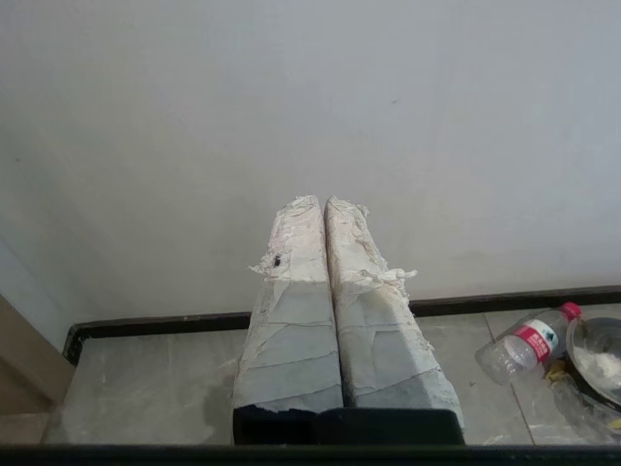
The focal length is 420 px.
pixel (491,310) observed depth (cm) = 85
distance from camera to pixel (442,173) (cm) = 60
est. distance pixel (491,310) to pixel (54,378) (cm) = 84
